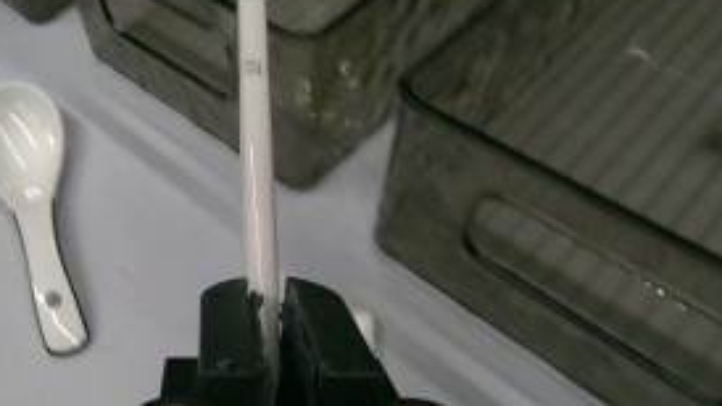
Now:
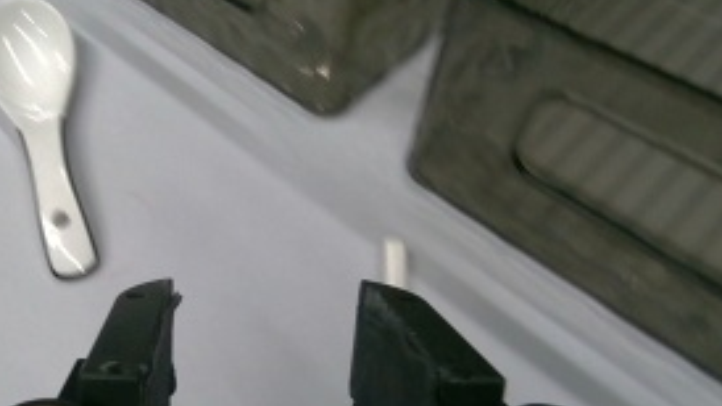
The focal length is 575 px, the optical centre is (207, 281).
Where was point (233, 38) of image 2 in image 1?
[210, 117]
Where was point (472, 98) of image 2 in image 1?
[425, 189]
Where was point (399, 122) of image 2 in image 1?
[367, 194]
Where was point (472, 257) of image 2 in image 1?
[436, 325]
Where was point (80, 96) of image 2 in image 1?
[69, 173]
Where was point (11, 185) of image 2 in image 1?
[7, 264]
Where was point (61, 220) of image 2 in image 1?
[54, 299]
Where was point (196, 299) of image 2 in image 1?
hidden
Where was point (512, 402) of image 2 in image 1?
out of view
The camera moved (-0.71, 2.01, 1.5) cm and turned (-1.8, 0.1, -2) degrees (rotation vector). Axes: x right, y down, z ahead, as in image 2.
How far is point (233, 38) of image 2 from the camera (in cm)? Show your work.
In image 1: (210, 117)
Lens distortion: small
Without the rotation = (210, 117) rotated by (1.8, -0.1, 2) degrees = (215, 97)
Disparity in y = 97 - 38 = 59 px
Pixels from centre = 97 - 281 = -184 px
Depth = (focal length × move down - pixels from centre × move ahead) / disparity = (575 × 2.01 - (-184) × 1.5) / 59 = (1155.75 - (-276)) / 59 = 1431.75 / 59 = 24.3 cm
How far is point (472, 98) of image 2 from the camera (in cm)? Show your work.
In image 1: (425, 189)
Lens distortion: small
Without the rotation = (425, 189) rotated by (1.8, -0.1, 2) degrees = (428, 178)
Disparity in y = 178 - 98 = 80 px
Pixels from centre = 178 - 281 = -103 px
Depth = (focal length × move down - pixels from centre × move ahead) / disparity = (575 × 2.01 - (-103) × 1.5) / 80 = (1155.75 - (-154.5)) / 80 = 1310.25 / 80 = 16.4 cm
